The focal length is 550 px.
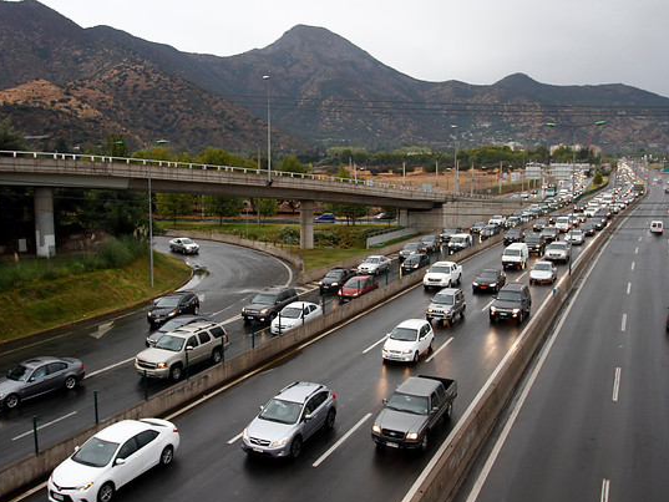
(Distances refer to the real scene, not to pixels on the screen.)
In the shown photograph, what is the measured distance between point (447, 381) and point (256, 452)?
6.58 m

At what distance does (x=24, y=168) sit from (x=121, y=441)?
3588 cm

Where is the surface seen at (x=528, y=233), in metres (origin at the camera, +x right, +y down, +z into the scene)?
(22.57, -2.02, 65.51)

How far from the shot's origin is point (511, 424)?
700 inches

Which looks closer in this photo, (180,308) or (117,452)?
(117,452)

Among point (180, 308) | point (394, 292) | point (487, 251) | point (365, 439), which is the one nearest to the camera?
point (365, 439)

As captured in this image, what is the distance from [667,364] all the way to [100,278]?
33637 mm

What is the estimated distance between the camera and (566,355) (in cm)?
2440

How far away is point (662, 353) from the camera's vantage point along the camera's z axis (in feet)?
80.9

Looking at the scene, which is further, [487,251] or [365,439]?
[487,251]

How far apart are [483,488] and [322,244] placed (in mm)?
62828

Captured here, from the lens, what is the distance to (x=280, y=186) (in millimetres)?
57932

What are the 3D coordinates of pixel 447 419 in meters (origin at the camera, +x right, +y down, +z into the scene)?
(3.56, 5.30, 17.64)

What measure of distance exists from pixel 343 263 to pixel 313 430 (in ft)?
105

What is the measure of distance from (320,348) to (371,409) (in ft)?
24.8

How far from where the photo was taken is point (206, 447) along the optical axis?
53.0 ft

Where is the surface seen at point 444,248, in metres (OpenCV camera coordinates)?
(11.05, -0.25, 56.58)

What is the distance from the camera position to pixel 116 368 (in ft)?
78.5

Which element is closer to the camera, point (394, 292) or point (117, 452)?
point (117, 452)

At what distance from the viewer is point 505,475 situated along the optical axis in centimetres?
1461

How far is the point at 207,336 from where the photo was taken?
913 inches

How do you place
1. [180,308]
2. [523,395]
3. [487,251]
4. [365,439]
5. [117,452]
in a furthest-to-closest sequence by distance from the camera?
[487,251], [180,308], [523,395], [365,439], [117,452]

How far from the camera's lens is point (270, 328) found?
2728 centimetres
